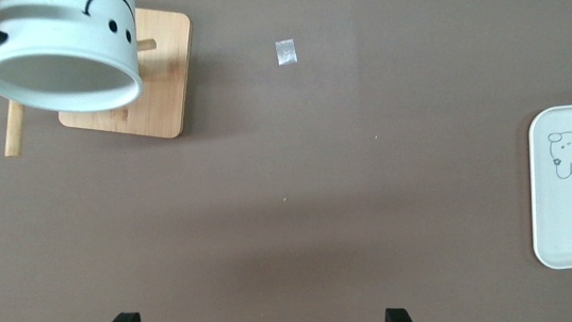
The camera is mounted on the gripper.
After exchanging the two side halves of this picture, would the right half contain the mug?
yes
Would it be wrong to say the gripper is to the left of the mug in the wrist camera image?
yes
